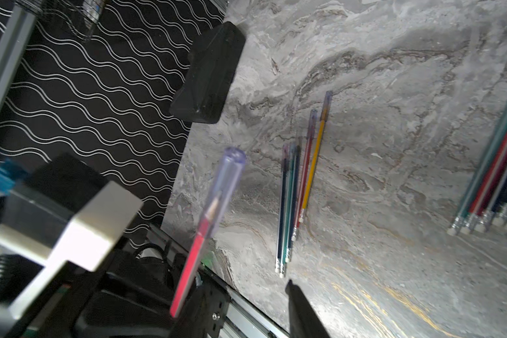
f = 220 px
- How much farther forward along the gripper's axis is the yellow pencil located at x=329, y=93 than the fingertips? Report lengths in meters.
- ~0.299 meters
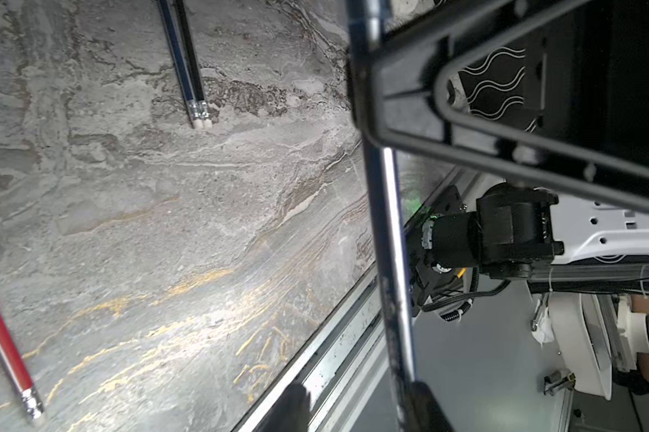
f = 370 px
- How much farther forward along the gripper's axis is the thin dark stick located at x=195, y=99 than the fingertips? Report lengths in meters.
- ~0.208 meters
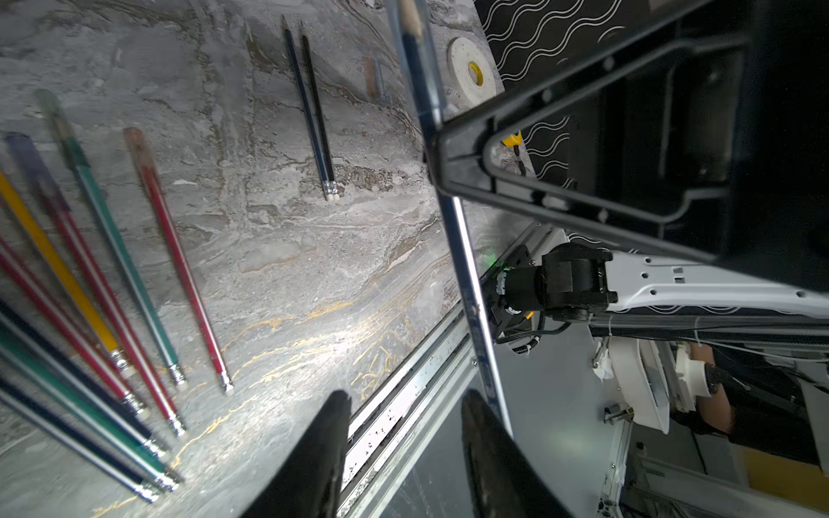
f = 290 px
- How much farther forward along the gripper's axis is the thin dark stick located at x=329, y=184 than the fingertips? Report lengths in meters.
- ~0.229 meters
